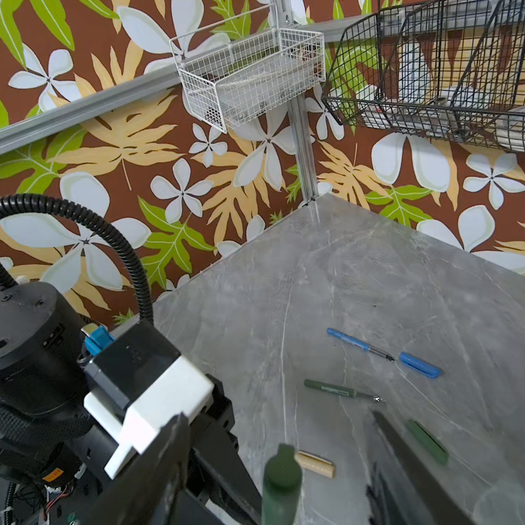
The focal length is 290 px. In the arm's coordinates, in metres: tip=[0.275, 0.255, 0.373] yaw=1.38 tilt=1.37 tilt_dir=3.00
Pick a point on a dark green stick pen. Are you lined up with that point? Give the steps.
Dark green stick pen: pixel (333, 389)
Going straight down, the gripper lands at: (278, 441)
Error right in the picture ≈ 0.016 m
Error up in the picture ≈ 0.209 m
Picture right, in the arm's axes = (cos(yaw), sin(yaw)) = (cos(1.38), sin(1.38)) = (0.190, 0.982)
Picture up, in the arm's axes = (-sin(yaw), cos(yaw)) = (-0.982, 0.190)
Move = error right · picture right + error up · picture up = 0.016 · (0.190, 0.982) + 0.209 · (-0.982, 0.190) = (-0.202, 0.055) m
Goal = tip + move = (0.275, 0.255) + (-0.202, 0.055) = (0.073, 0.310) m
Length of the move = √((-0.202)² + 0.055²) = 0.209 m
Lined up (within 0.02 m)? 0.209 ≥ 0.02, so no
